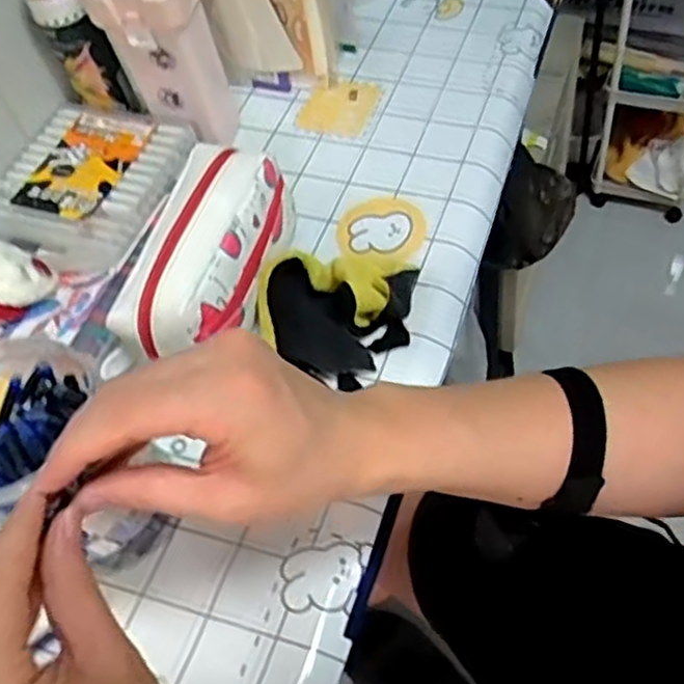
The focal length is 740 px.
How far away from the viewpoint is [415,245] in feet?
2.110

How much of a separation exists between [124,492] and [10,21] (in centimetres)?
51.9

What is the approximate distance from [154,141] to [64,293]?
0.537 ft

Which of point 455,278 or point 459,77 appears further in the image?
point 459,77

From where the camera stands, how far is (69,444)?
1.019 feet

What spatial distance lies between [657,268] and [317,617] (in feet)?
5.162

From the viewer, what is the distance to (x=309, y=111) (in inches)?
29.78

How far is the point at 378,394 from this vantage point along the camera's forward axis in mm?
382

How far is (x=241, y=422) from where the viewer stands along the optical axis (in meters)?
0.316

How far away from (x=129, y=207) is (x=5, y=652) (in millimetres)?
456

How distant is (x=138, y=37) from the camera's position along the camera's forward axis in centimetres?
64.3

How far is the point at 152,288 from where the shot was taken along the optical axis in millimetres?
557

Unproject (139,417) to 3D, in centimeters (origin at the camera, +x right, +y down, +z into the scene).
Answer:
(-7.9, 3.0, 30.5)

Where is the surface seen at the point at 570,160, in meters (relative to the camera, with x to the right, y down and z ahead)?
(0.520, -0.413, 1.622)

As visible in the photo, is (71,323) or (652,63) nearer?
(71,323)

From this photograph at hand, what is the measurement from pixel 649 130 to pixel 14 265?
1.414 m

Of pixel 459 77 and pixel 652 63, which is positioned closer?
pixel 459 77

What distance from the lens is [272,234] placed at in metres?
0.622

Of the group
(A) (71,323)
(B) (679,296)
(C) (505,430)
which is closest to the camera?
(C) (505,430)

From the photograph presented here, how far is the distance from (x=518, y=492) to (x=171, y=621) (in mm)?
254

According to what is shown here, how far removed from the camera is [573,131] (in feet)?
5.160

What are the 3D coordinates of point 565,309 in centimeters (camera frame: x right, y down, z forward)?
(58.4, -8.5, 187.1)

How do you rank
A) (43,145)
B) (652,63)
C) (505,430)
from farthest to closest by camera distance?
(652,63)
(43,145)
(505,430)
